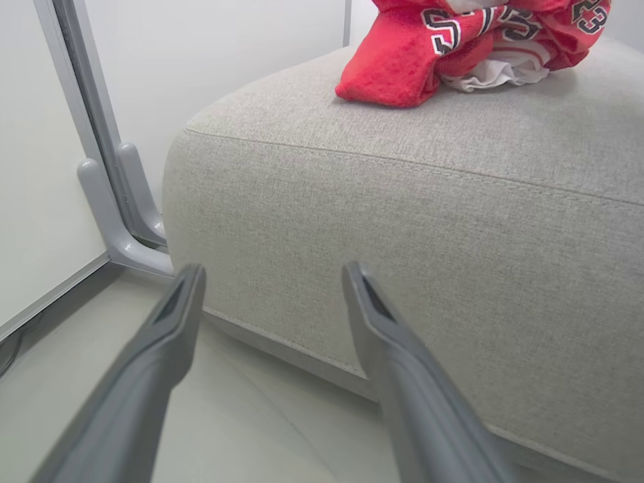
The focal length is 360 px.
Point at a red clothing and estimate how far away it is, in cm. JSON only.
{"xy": [461, 45], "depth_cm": 27.8}
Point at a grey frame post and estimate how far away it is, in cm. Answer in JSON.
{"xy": [107, 192], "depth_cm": 60.5}
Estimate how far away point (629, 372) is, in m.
0.224
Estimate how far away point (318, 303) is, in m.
0.341
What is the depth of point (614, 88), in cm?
29.8
